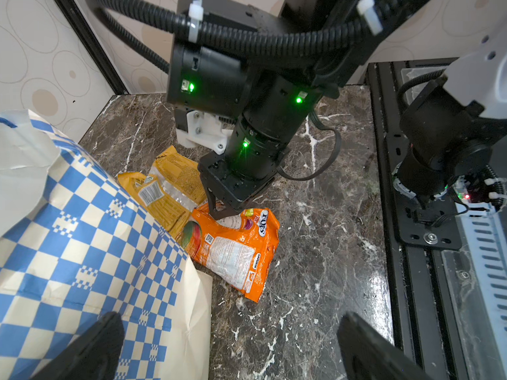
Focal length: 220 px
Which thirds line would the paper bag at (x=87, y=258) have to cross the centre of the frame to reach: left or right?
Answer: right
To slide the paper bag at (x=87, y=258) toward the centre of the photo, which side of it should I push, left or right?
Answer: left
